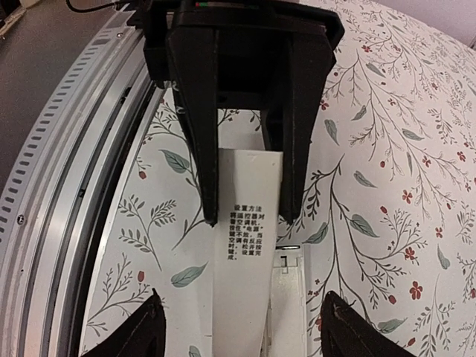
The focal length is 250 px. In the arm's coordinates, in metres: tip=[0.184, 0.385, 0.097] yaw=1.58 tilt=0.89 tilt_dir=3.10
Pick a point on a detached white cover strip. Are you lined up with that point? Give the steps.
Detached white cover strip: at (245, 230)
Where the gripper would land, going straight down: (240, 304)
Gap right in the picture ≈ 0.002 m
Gap up in the picture ≈ 0.033 m
Picture right, in the arm's axes = (cos(yaw), sin(yaw)) = (cos(1.58), sin(1.58)) = (-0.009, 1.000)
Picture up, in the arm's axes = (-sin(yaw), cos(yaw)) = (-1.000, -0.009)
Move = gap right · picture right + gap up · picture up = 0.002 · (-0.009, 1.000) + 0.033 · (-1.000, -0.009) = (-0.033, 0.002) m
Target = tip + move = (0.184, 0.385) + (-0.033, 0.002) = (0.151, 0.387) m
Length of the move = √((-0.033)² + 0.002²) = 0.033 m
Lined up (within 0.02 m)? 0.033 ≥ 0.02, so no
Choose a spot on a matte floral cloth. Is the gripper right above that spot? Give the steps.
Matte floral cloth: at (385, 221)
Where the gripper would land, going straight down: (240, 304)
Gap right in the picture ≈ 0.139 m
Gap up in the picture ≈ 0.057 m
Picture right, in the arm's axes = (cos(yaw), sin(yaw)) = (cos(1.58), sin(1.58)) = (-0.009, 1.000)
Picture up, in the arm's axes = (-sin(yaw), cos(yaw)) = (-1.000, -0.009)
Move = gap right · picture right + gap up · picture up = 0.139 · (-0.009, 1.000) + 0.057 · (-1.000, -0.009) = (-0.058, 0.138) m
Target = tip + move = (0.184, 0.385) + (-0.058, 0.138) = (0.126, 0.523) m
Length of the move = √((-0.058)² + 0.138²) = 0.150 m
Lined up (within 0.02 m)? 0.150 ≥ 0.02, so no
